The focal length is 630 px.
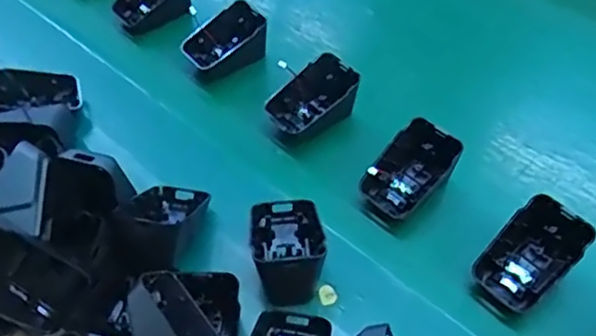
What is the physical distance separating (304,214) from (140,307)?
0.13m

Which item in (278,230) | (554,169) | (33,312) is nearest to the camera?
(33,312)

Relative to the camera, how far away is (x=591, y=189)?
452mm

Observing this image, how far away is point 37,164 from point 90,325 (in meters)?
0.10

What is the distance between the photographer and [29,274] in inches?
13.98

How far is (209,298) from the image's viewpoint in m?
0.35

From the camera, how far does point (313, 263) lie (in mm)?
362

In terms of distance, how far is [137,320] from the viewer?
1.033 feet

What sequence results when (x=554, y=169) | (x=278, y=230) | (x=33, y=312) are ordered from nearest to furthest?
(x=33, y=312) → (x=278, y=230) → (x=554, y=169)

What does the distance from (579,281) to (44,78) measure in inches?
16.23

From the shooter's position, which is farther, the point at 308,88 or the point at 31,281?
the point at 308,88

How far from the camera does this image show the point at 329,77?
48.1 centimetres

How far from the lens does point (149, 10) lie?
1.869ft

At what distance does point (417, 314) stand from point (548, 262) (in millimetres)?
92

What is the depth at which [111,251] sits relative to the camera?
36.8cm

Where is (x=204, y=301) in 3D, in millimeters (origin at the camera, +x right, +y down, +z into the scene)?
(-53, 75, 354)

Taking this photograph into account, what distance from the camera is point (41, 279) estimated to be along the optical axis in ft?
1.18

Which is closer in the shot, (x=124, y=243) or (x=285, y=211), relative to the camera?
(x=124, y=243)

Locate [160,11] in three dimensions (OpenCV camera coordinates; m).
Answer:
(-0.123, -0.140, 0.563)

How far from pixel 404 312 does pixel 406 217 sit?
0.225 feet

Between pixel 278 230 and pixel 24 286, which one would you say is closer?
pixel 24 286

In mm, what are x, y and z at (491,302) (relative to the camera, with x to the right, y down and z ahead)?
(121, 84, 393)
